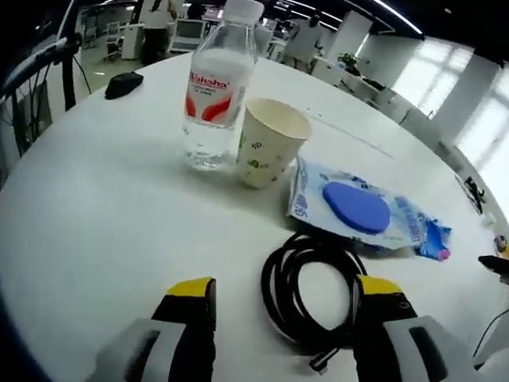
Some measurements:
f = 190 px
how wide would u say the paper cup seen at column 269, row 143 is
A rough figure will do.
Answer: 6 cm
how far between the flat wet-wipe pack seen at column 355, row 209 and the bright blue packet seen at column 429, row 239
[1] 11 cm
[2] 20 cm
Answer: [2]
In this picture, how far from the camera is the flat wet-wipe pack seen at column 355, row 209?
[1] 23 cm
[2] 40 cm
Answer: [1]
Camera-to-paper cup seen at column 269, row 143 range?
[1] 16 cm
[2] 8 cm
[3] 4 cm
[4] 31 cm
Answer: [1]
